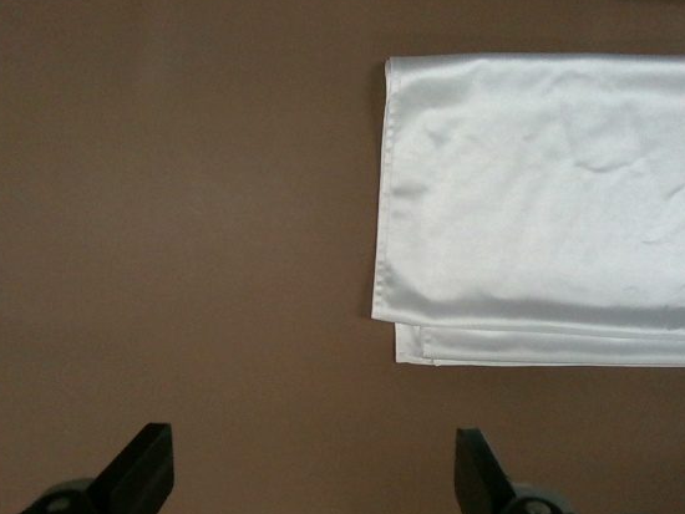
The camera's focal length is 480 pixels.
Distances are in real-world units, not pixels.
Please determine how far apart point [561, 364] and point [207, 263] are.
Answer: 43.9 cm.
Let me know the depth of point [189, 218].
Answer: 58.4 cm.
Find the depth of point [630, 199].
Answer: 55.9 cm.
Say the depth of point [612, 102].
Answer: 55.5 cm.
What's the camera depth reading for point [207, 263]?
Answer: 58.4 cm.
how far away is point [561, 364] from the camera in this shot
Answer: 56.5 cm.
